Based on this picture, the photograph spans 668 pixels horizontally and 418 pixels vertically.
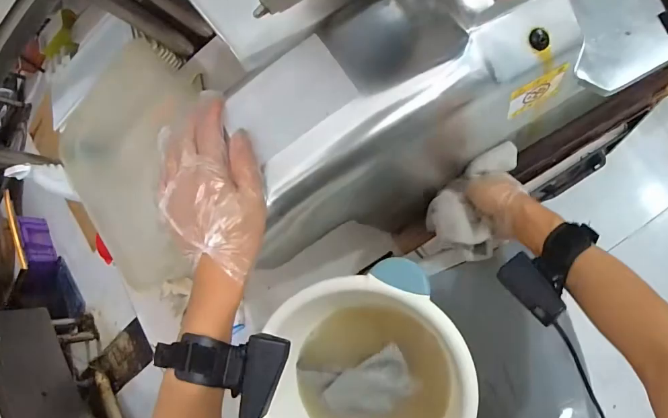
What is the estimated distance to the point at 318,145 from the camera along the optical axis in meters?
0.33

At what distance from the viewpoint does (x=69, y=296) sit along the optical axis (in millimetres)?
1798

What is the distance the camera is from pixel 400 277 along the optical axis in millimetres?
412

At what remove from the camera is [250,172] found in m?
0.33

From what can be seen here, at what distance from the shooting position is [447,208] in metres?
0.46

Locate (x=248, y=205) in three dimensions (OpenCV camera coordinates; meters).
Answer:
(-0.067, -0.004, 0.319)

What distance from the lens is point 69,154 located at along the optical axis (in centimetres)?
74.8

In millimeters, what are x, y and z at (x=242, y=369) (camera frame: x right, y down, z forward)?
(-74, 122, 300)

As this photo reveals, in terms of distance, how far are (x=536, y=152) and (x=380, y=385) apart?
398 mm

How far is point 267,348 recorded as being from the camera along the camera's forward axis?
0.31 metres

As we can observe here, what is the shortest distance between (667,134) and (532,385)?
1.17m

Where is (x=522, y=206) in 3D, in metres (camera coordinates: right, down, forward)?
(0.184, -0.008, 0.378)

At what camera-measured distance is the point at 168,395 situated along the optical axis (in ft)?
0.87

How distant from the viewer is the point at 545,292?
0.34 metres
